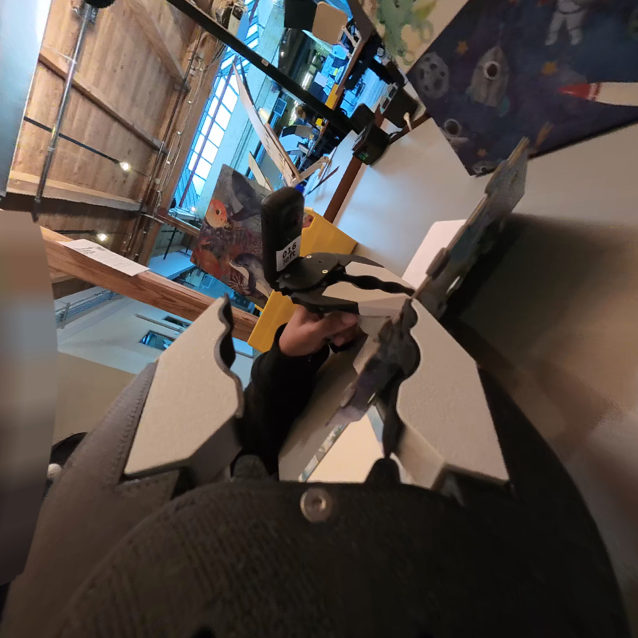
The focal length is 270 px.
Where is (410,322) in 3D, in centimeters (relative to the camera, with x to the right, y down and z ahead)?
(4.1, 0.1, 11.9)

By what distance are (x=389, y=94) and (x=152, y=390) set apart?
635mm

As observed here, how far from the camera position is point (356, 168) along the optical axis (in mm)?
732

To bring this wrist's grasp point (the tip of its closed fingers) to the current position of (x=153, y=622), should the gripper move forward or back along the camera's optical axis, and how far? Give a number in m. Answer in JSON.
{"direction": "back", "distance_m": 0.115}

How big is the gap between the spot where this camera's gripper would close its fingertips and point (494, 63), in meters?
0.197

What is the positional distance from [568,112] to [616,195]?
68 millimetres

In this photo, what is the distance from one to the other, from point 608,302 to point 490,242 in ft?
0.259

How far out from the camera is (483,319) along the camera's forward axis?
7.48 inches

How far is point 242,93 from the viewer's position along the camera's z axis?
1.118 metres

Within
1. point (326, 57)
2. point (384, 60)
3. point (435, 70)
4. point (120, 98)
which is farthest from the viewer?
point (326, 57)

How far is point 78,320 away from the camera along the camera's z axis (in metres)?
4.263

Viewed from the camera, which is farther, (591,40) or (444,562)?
(591,40)

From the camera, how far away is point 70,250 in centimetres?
163.0

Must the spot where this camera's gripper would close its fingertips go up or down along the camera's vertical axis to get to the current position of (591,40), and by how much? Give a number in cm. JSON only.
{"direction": "up", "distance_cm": 13.2}

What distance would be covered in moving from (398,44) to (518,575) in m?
0.312

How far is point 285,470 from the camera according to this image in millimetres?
382

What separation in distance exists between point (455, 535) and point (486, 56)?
0.870 feet

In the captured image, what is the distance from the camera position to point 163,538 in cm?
4.5

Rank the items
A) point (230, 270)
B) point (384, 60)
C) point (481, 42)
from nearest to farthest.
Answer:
point (481, 42) → point (230, 270) → point (384, 60)

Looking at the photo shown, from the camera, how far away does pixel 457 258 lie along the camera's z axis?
0.159 meters

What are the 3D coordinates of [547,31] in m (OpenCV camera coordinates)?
(0.128, -0.161, 0.149)

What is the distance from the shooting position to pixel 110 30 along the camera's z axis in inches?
129.67

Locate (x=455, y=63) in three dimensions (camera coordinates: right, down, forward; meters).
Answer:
(0.099, -0.186, 0.195)

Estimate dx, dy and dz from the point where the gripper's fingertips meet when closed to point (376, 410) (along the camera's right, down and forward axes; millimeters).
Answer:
(54, 102, 101)

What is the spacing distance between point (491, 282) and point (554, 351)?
69 millimetres

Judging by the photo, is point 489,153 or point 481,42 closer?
point 481,42

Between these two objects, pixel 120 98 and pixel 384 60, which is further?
pixel 120 98
